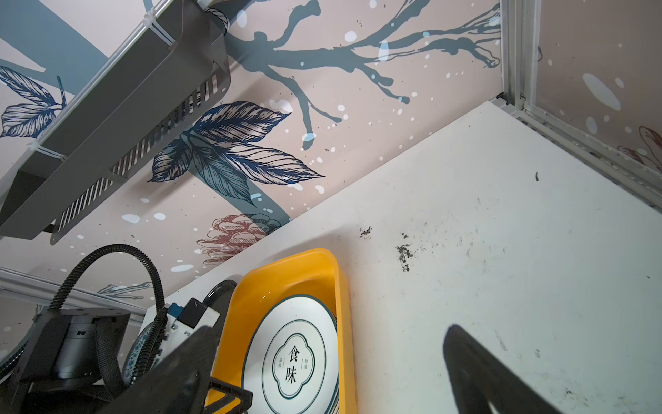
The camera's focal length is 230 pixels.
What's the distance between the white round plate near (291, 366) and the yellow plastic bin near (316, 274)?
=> ~151 millimeters
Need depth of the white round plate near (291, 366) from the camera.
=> ~357 millimeters
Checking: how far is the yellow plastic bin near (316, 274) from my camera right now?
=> ~462 millimeters
